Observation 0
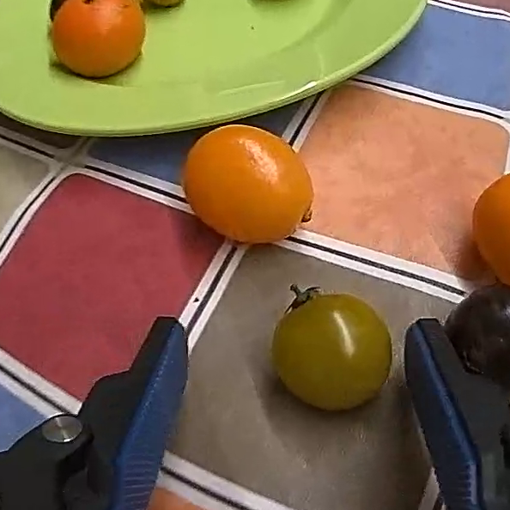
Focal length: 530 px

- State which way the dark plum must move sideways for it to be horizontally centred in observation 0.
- Left
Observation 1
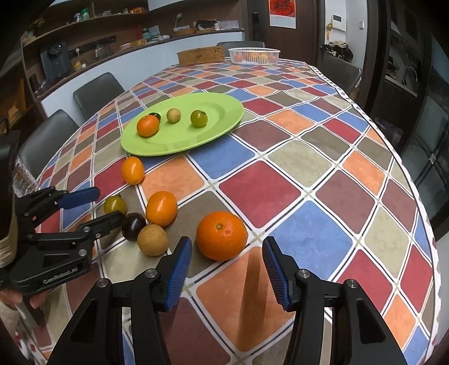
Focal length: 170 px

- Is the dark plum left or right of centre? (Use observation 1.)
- Left
